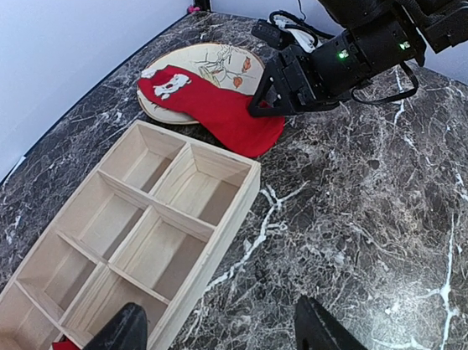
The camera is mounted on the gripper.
Moving sideways, through which edge could the wooden divided tray at (142, 236) leave the frame only after the longer trip: left or right?

right

To set a cup down as far from the wooden divided tray at (142, 236) as possible, which side of the image should it go on, right or left?

right

